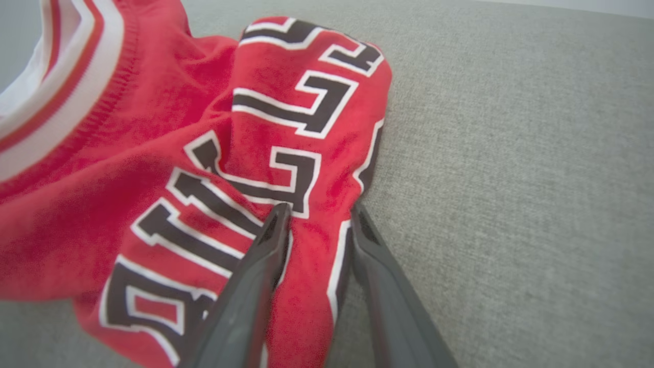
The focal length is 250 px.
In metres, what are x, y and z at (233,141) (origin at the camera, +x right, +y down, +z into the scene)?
(-0.038, -0.025, 0.102)

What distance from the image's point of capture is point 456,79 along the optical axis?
13.4 cm

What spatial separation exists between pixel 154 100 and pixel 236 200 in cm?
5.3

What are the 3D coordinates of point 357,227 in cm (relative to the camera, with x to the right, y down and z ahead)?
(1.1, 0.8, 8.8)

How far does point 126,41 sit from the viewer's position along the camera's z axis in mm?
98

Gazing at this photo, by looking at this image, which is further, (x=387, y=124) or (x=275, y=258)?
(x=387, y=124)

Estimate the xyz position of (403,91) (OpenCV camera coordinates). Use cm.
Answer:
(4.0, -5.9, 13.2)

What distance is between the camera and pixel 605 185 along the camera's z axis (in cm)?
8.7

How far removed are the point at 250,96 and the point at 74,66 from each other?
6.4cm

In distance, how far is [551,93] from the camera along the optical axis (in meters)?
0.119

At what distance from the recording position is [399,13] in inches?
7.91

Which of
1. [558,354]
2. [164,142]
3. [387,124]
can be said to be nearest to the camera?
[558,354]

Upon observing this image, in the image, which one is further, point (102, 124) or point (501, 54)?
point (501, 54)

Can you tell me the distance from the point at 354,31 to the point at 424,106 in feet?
0.337

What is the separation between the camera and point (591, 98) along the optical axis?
0.375ft

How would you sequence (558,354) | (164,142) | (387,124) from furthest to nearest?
(387,124) > (164,142) > (558,354)

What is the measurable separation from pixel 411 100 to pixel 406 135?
0.026 m

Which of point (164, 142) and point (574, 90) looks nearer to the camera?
point (164, 142)

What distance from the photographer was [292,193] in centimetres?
10.6

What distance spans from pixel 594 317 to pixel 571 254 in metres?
0.019

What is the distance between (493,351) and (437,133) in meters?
0.085

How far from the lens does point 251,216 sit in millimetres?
101

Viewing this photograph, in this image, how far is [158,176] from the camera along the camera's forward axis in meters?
0.093
